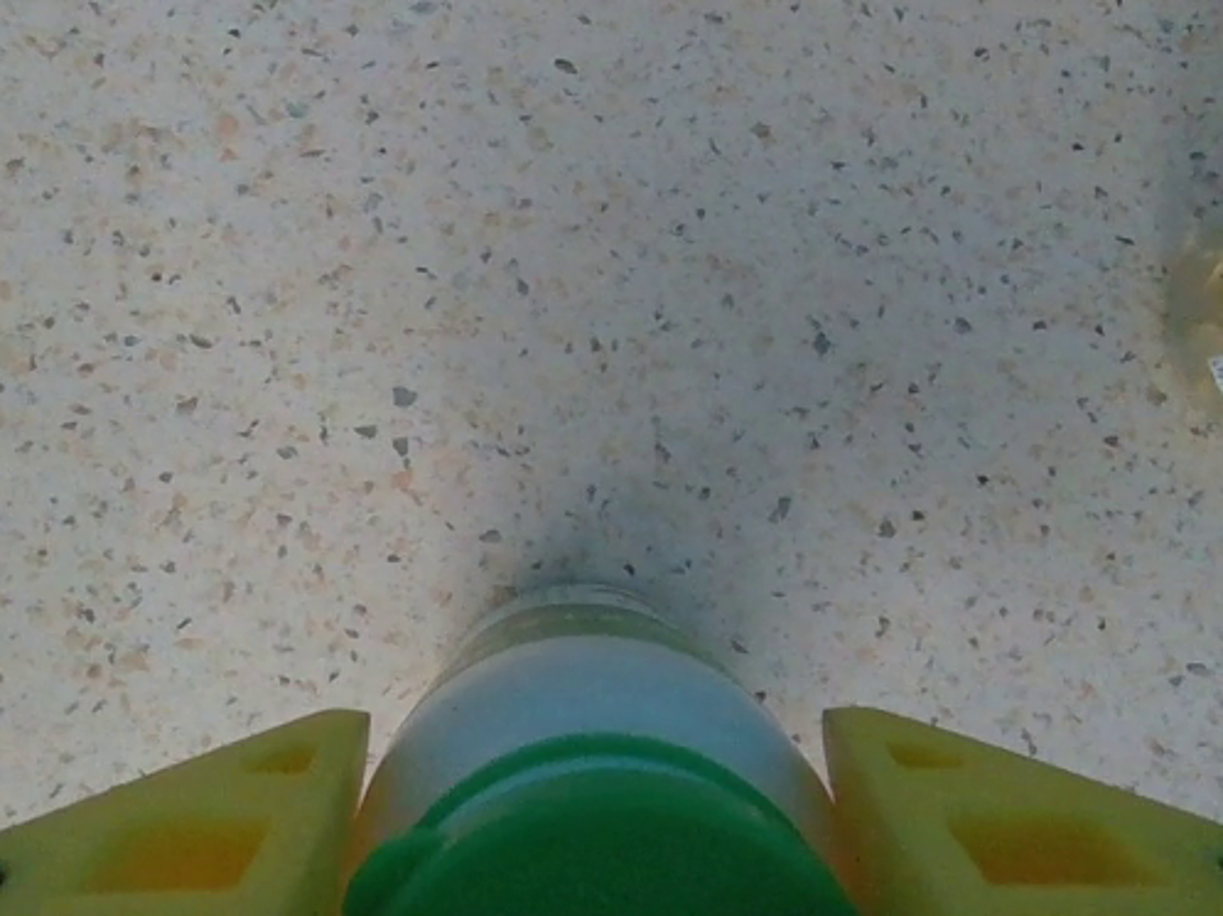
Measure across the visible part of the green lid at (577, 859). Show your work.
Actual size: about 3.2 cm
Edge pixels: (367, 859), (821, 859)
Size in the image = 821 - 367 = 454 px
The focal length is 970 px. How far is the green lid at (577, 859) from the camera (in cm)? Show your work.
Depth = focal length * actual size / size in the image = 970 * 3.2 / 454 = 6.8 cm
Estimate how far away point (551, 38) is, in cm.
18.4
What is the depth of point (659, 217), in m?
0.182
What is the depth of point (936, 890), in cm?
6.5
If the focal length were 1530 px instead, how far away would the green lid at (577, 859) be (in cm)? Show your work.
Depth = focal length * actual size / size in the image = 1530 * 3.2 / 454 = 10.8 cm
